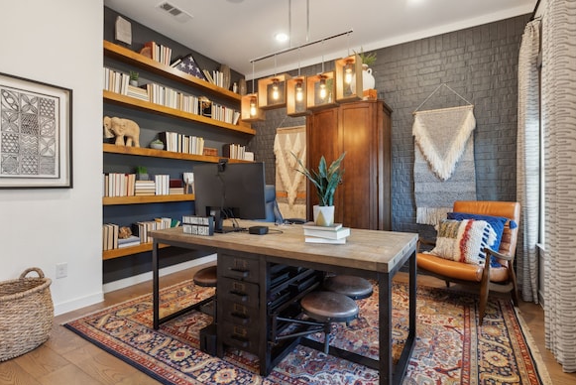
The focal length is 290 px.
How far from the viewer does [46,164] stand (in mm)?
2482

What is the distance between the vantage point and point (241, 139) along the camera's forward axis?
4946 mm

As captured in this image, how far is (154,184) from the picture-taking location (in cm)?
336

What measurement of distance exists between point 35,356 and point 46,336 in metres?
0.17

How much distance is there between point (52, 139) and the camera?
2517 mm

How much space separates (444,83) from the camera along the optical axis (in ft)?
11.1

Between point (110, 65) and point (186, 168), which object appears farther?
point (186, 168)

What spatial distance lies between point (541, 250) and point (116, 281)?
167 inches

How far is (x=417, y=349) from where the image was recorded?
1.91 meters

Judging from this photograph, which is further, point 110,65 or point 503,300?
point 110,65

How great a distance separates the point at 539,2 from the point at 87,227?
15.8 ft

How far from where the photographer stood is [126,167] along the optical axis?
332 centimetres

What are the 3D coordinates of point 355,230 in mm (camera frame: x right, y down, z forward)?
(506, 283, 2137)

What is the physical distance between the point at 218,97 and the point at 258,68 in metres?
0.86

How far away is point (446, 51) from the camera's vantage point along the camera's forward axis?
11.1ft

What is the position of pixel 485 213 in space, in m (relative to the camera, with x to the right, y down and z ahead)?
(1.98, 0.21, 2.83)

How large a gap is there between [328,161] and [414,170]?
3.51 ft

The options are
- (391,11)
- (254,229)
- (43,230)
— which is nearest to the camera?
(254,229)

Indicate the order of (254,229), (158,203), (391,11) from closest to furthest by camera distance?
(254,229), (391,11), (158,203)

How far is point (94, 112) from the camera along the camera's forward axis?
9.20 feet

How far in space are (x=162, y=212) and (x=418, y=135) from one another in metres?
3.32

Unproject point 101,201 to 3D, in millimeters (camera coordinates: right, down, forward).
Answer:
(-1799, 89, 2861)

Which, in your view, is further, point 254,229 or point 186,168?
point 186,168
